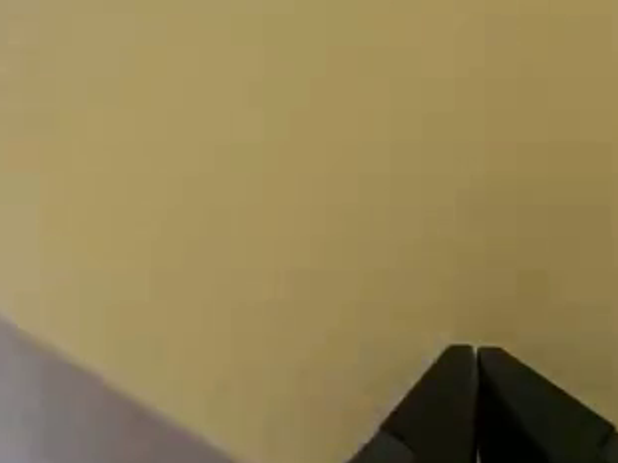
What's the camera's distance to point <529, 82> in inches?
Point <529, 82> appears at a camera distance of 4 in.
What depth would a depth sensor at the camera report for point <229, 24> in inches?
Measured from the camera, point <229, 24> is 5 in away.
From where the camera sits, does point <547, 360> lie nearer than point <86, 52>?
yes
